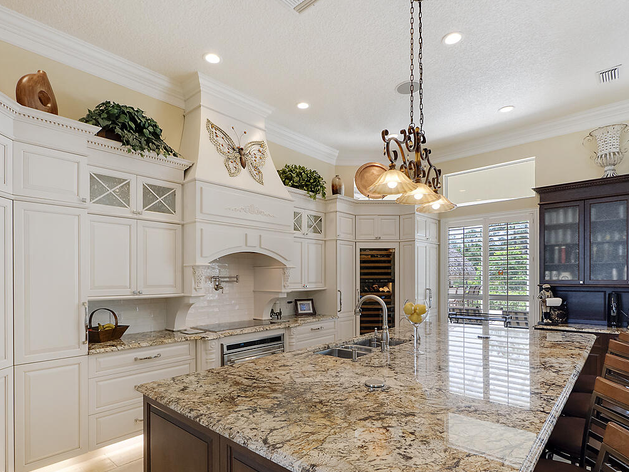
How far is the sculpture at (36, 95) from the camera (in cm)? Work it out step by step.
Opposite edges: (39, 69), (39, 110)
True size ≈ 30.7 cm
Size in the image = 110 − 69 = 41 px
Focal length ≈ 320 px
Depth = focal length × true size / size in the image = 320 × 30.7 / 41 = 239.6 cm
